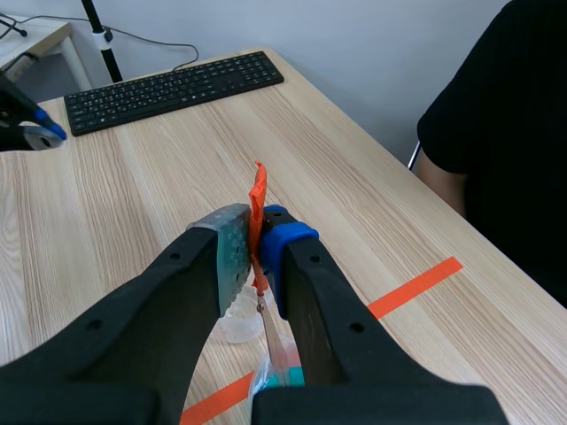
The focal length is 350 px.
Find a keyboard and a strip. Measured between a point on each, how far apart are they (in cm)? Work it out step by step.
Keyboard: at (107, 106), depth: about 65.2 cm
Strip: at (229, 396), depth: about 36.0 cm
Offset across the image: about 48.3 cm
Depth offset = 65.2 - 36.0 = 29.2 cm
Total distance = sqrt(offset across the image^2 + depth offset^2) = sqrt(48.3^2 + 29.2^2) = 56.4 cm
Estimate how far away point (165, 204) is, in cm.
52.3
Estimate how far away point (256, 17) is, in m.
0.791
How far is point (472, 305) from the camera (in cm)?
42.7
